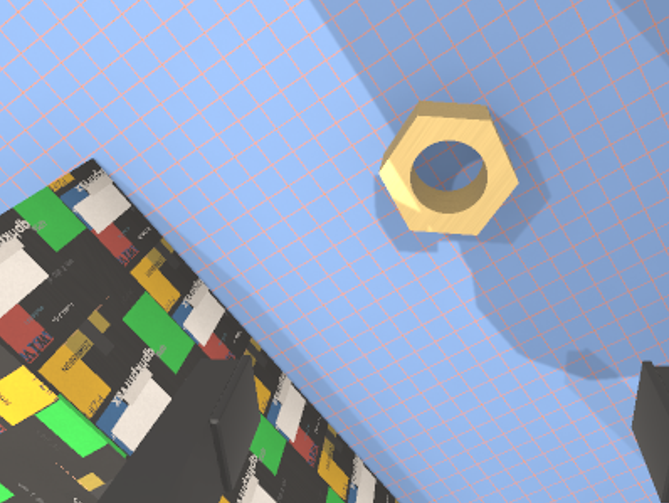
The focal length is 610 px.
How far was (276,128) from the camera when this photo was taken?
0.700ft

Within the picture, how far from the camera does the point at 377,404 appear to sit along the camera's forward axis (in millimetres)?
262

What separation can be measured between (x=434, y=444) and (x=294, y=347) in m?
0.08

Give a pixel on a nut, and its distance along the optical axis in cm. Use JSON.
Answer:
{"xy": [449, 204], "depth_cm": 20.3}

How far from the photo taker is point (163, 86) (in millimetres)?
213

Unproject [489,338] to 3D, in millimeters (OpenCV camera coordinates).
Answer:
(62, 35, 239)

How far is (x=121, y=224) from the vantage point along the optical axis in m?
0.22

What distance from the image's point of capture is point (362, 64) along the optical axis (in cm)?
19.9

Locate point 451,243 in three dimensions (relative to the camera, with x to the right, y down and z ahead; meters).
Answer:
(0.043, -0.003, 0.223)

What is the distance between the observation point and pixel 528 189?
0.685ft

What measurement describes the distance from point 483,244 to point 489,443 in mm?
96

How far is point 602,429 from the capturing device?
0.823 feet

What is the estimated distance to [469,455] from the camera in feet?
0.88

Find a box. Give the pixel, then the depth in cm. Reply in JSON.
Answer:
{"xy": [61, 404], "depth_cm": 17.0}
